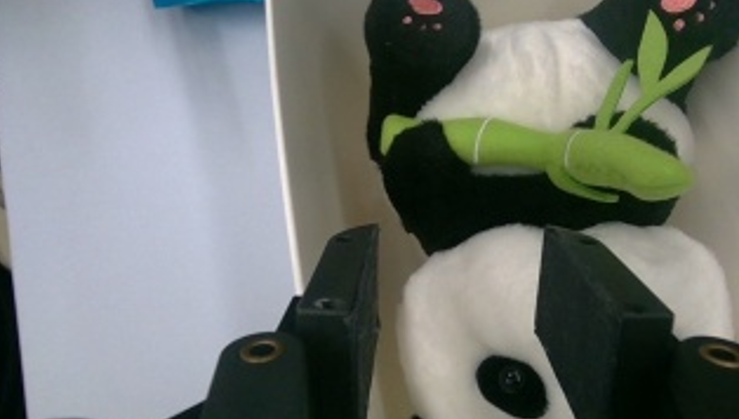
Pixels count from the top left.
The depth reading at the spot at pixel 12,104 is 381 mm.
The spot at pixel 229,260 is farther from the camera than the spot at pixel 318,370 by 243 mm.
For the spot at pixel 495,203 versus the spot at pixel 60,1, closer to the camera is the spot at pixel 495,203.
